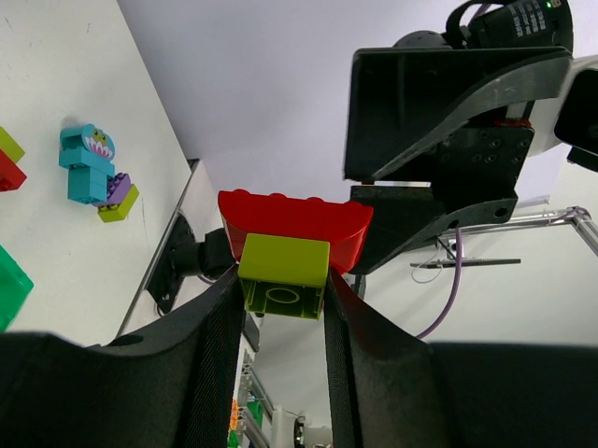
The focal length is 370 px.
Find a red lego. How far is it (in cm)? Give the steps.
Location: (277, 215)
Opposite edges: (224, 223), (365, 239)
Apparent span = √((365 - 224)² + (239 - 223)²) = 142 px
Physical span ≈ 5.7 cm
Distance from the camera = focal length · physical span / apparent span = 370 · 5.7 / 142 = 14.9 cm
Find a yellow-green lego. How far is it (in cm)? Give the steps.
Location: (283, 271)
Opposite edges: (238, 270), (325, 281)
Apparent span = √((325 - 238)² + (281 - 270)²) = 88 px
Physical span ≈ 3.1 cm
Distance from the camera = focal length · physical span / apparent span = 370 · 3.1 / 88 = 13.0 cm
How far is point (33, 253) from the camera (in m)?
0.40
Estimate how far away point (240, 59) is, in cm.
71.3
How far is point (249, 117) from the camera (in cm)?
79.9
